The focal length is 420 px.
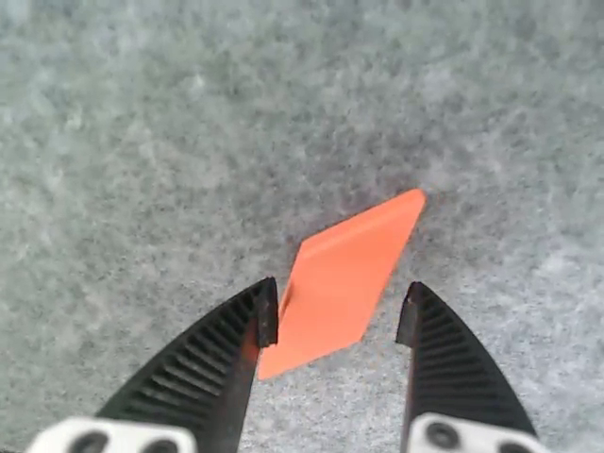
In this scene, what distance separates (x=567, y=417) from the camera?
159mm

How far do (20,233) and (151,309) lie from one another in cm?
4.2

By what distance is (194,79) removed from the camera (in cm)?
10.6

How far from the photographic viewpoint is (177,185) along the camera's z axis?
4.59 inches

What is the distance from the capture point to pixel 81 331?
13.6cm

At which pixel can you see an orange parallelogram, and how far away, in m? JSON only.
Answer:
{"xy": [345, 273], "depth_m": 0.119}

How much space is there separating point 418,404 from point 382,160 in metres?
0.06

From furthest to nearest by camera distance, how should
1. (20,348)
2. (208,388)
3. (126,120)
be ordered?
(20,348) → (126,120) → (208,388)

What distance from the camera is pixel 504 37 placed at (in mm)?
104

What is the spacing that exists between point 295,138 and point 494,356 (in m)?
0.10

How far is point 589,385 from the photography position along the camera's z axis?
6.02 inches

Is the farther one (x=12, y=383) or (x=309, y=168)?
(x=12, y=383)

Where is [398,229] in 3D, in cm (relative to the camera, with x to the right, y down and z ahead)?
(2.4, 0.1, 11.5)

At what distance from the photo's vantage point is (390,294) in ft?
0.44

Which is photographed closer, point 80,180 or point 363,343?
point 80,180

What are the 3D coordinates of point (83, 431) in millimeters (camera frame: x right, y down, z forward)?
(-38, 34, 71)

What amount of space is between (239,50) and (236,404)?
0.267ft

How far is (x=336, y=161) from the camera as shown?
0.12 m
